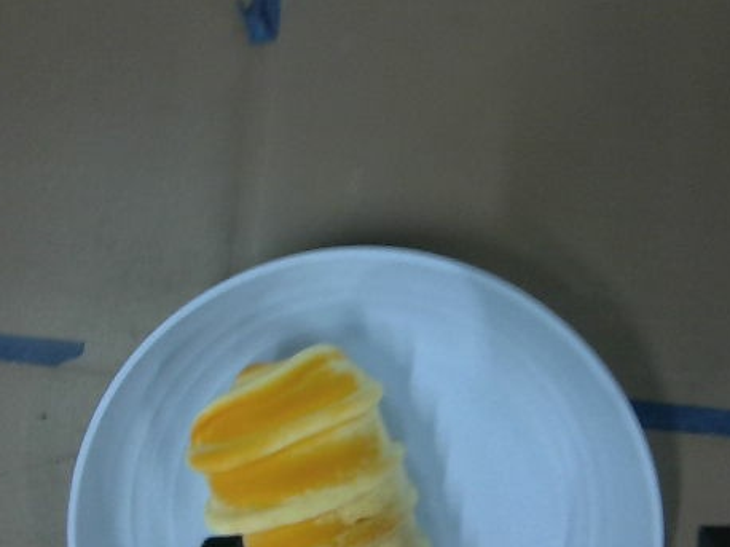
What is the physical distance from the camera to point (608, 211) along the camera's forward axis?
0.832ft

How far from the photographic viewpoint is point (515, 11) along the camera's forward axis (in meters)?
0.250

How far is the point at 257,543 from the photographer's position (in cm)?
22.5

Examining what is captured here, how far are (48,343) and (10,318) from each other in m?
0.017

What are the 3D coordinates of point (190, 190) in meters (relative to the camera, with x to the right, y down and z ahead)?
(-0.062, -0.029, 0.267)

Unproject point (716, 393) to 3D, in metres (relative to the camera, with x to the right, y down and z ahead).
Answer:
(0.125, 0.043, 0.256)

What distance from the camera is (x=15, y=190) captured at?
273mm

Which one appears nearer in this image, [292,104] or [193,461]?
[193,461]

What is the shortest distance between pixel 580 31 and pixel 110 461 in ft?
0.714

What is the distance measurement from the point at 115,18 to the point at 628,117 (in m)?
0.181

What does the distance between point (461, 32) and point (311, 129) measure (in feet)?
0.201

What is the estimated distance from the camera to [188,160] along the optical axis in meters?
0.266

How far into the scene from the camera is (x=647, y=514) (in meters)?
0.242

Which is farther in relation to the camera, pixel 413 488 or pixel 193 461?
pixel 413 488

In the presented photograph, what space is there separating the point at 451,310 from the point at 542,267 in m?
0.037

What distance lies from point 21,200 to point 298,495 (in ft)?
0.484

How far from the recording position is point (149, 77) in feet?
0.869

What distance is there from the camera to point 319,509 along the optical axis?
223mm

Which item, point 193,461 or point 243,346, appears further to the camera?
point 243,346

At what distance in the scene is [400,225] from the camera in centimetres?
26.2

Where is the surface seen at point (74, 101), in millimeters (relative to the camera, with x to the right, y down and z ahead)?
(-102, -61, 268)
